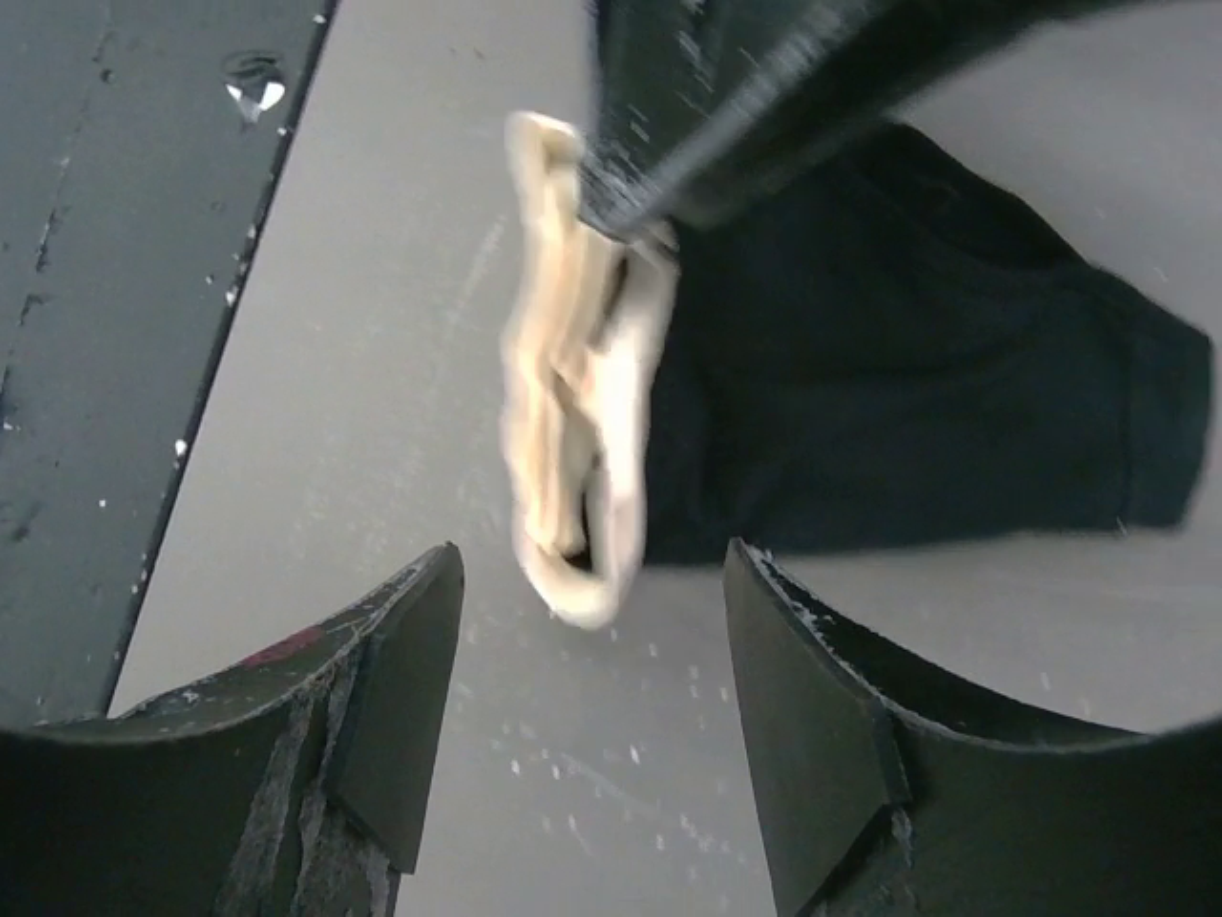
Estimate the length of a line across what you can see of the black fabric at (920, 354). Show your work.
Physical span ≈ 13.1 cm
Endpoints: (902, 126), (935, 541)
Span in pixels = √((935 − 902)² + (541 − 126)²) = 416 px
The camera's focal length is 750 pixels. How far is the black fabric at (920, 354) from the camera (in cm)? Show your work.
Distance = focal length × physical span ÷ span in pixels = 750 × 13.1 ÷ 416 = 23.6 cm
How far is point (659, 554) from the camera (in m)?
0.24
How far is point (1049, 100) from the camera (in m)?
0.24
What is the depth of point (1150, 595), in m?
0.25
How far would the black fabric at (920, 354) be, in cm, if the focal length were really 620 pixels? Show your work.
Distance = focal length × physical span ÷ span in pixels = 620 × 13.1 ÷ 416 = 19.5 cm
